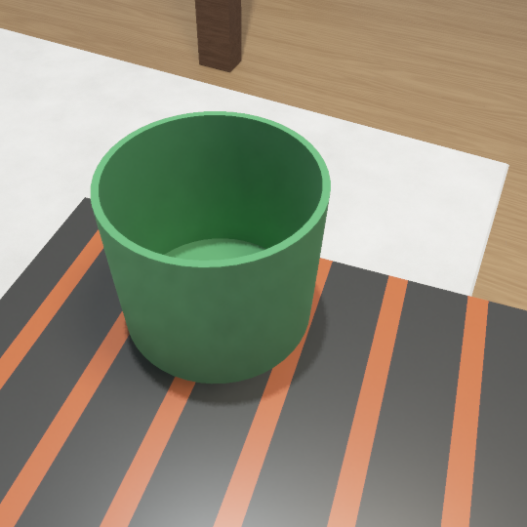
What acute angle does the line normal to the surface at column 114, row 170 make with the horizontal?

0°

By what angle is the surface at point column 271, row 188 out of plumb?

1°

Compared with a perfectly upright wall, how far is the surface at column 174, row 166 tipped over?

1°

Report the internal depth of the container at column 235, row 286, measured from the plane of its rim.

10.5cm

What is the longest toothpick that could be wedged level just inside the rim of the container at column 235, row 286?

11.9cm

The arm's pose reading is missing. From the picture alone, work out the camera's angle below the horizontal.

48°

